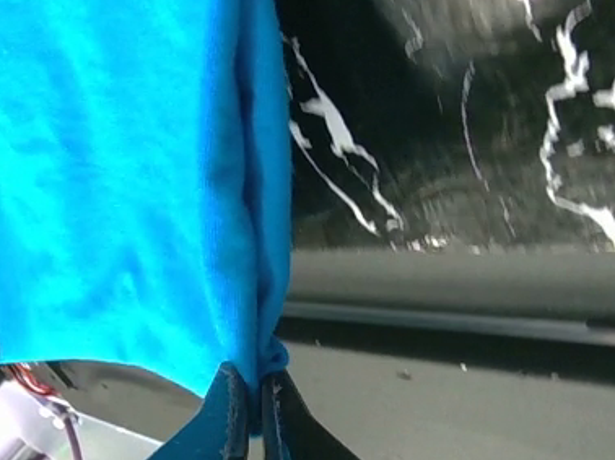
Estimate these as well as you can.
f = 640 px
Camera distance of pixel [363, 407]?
Roughly 23.6 cm
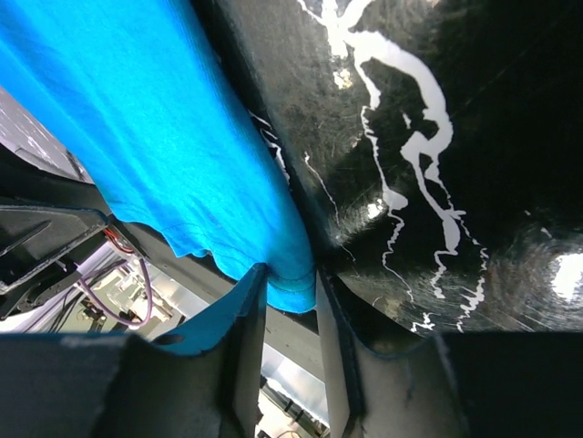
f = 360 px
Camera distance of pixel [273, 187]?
Roughly 11.4 cm
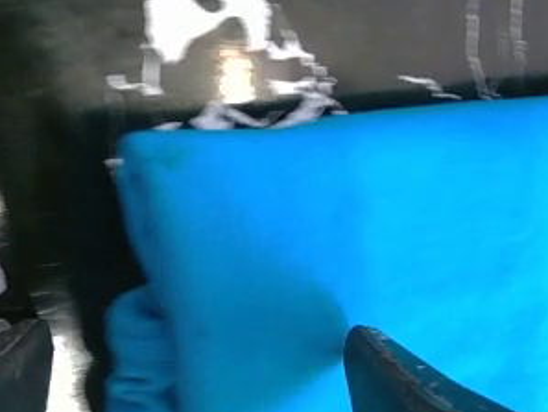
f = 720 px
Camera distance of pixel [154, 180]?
Roughly 13.7 cm
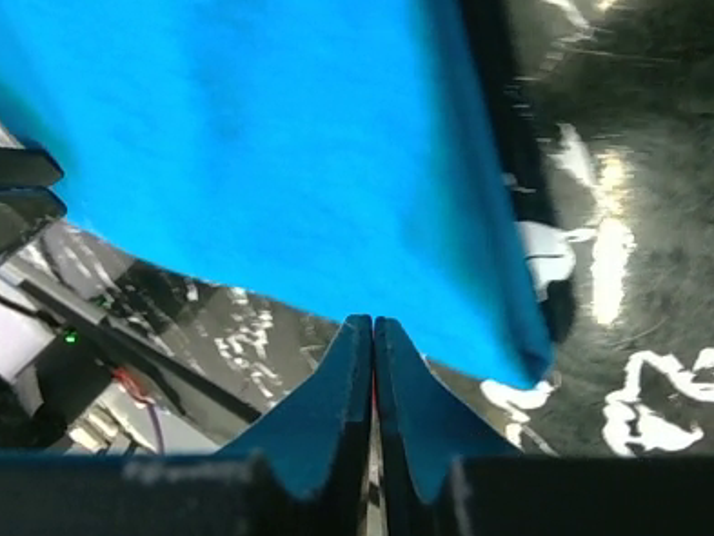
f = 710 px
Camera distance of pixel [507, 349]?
Roughly 17.0 cm
